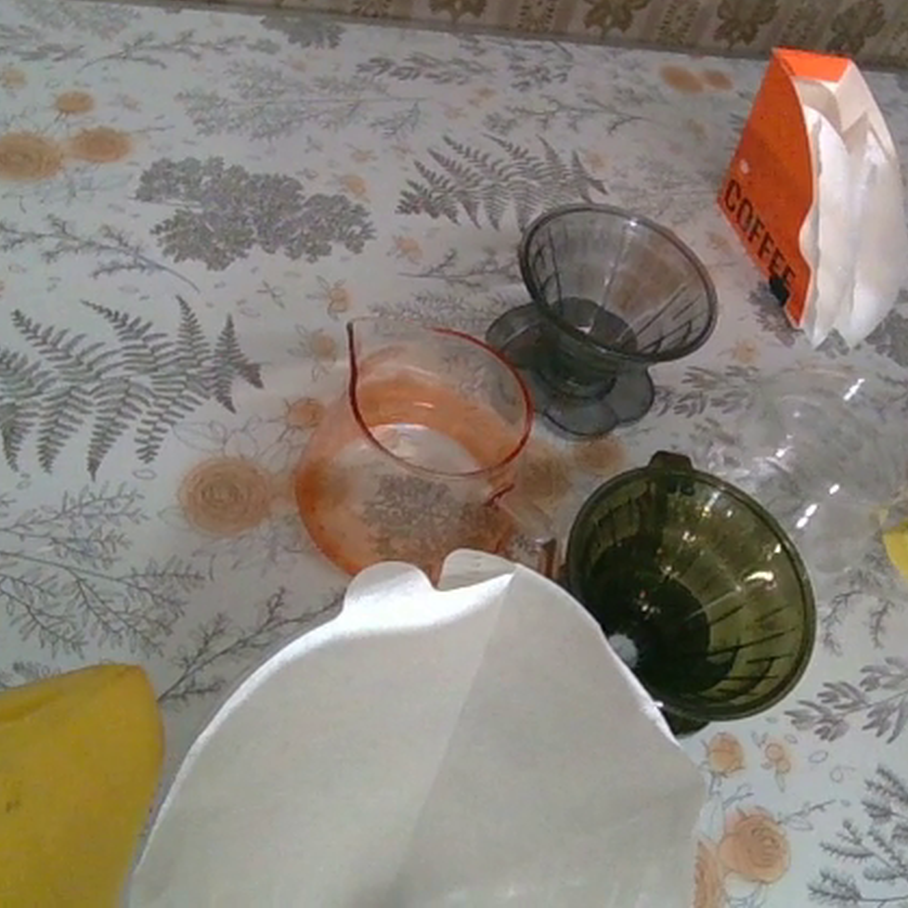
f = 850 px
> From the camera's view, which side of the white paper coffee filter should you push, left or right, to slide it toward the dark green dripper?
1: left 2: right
1
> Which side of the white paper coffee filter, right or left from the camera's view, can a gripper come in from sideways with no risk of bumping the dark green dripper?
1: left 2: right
1
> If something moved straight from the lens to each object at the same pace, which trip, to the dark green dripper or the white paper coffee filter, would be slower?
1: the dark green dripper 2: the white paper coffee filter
1
